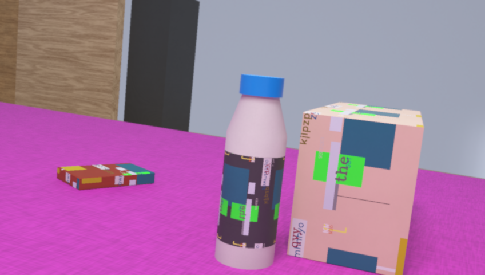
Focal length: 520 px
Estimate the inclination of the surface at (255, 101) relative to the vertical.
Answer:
17°
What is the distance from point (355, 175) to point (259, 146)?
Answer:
75 millimeters
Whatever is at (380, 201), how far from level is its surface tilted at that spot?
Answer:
90°
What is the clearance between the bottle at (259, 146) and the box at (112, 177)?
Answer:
189 millimeters
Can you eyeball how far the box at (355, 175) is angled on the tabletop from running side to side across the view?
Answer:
72°
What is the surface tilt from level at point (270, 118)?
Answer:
72°
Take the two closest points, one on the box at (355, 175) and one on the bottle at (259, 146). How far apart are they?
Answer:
13 millimeters
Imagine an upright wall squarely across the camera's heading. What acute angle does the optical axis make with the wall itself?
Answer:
82°
